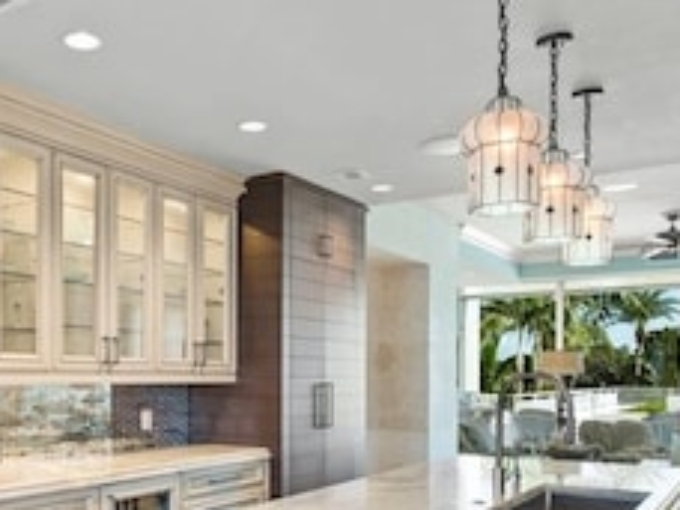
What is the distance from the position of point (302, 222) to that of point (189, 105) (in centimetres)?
154

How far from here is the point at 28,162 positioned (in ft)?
11.3

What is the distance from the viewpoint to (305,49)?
10.3 feet

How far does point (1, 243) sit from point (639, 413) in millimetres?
8465

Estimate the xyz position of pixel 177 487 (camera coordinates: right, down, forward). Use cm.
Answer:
(-79, 113, 374)

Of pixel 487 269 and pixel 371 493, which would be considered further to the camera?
pixel 487 269

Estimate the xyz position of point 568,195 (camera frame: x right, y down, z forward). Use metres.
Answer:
(0.76, -0.18, 3.09)

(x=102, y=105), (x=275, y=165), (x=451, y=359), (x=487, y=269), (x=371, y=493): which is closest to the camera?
(x=371, y=493)

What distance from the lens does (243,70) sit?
3295 mm

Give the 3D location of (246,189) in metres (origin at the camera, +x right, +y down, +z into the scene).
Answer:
(-0.59, -0.37, 4.95)

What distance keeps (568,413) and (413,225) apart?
4.11 m

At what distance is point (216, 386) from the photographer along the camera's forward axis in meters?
4.79

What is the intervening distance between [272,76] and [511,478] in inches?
71.8

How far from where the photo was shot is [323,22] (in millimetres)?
2917

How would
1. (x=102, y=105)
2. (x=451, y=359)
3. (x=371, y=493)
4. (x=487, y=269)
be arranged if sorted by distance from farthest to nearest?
(x=487, y=269) → (x=451, y=359) → (x=102, y=105) → (x=371, y=493)

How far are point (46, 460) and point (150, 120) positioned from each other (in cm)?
169

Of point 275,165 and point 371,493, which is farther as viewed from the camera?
point 275,165

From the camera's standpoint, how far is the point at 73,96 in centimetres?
344

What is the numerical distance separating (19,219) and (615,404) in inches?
334

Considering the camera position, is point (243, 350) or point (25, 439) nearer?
point (25, 439)

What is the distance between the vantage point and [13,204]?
131 inches

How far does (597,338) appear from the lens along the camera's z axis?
10555mm

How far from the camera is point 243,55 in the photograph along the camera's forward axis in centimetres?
316
